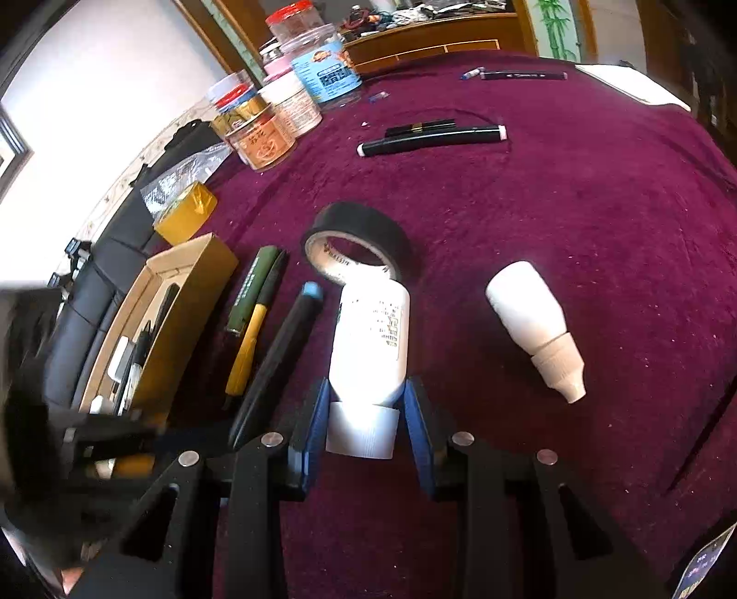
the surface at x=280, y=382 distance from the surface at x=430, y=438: 4.1 inches
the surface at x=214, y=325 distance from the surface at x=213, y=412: 3.1 inches
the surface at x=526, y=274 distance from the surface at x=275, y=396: 5.7 inches
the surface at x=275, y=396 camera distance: 6.0 inches
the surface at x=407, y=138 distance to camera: 9.1 inches
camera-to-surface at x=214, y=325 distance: 8.5 inches
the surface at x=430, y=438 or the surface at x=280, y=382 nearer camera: the surface at x=430, y=438
